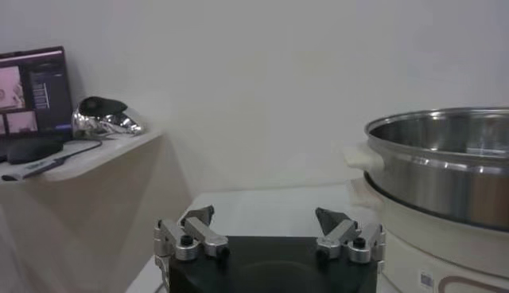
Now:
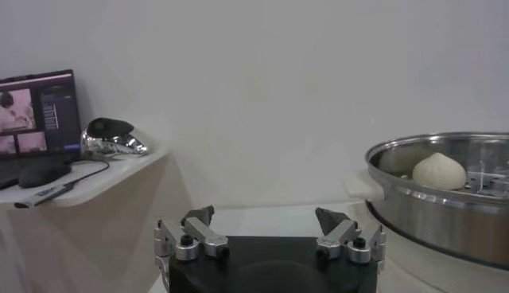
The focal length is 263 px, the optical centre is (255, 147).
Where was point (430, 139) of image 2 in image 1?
[431, 115]
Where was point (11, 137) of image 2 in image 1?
[0, 116]
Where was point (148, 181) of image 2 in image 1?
[142, 163]
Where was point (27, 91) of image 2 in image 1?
[15, 68]
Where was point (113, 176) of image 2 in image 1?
[106, 152]
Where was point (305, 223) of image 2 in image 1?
[301, 203]
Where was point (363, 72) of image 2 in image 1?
[363, 51]
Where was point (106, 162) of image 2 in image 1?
[98, 141]
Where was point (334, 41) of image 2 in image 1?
[333, 19]
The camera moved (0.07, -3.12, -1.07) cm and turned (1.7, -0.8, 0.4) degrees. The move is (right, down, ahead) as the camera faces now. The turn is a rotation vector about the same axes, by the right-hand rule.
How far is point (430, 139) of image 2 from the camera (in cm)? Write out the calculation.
Match in image 1: (431, 115)
Lens distortion: small
Corrected for the turn = (431, 115) rotated by (-1.7, 0.8, -0.4) degrees = (436, 121)
Parallax in y = 121 - 139 = -18 px
Pixels from centre = 121 - 147 = -26 px
Depth = (focal length * move down - pixels from centre * move ahead) / parallax = (263 * (-3.12) - (-26) * (-1.07)) / (-18) = (-820.56 - 27.82) / (-18) = -848.38 / (-18) = 47.1 cm
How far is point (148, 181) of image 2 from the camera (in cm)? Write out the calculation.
Match in image 1: (142, 163)
Lens distortion: small
Corrected for the turn = (142, 163) rotated by (-1.7, 0.8, -0.4) degrees = (146, 172)
Parallax in y = 172 - 181 = -9 px, too small to triangulate
Estimated depth ~ 80.4 cm
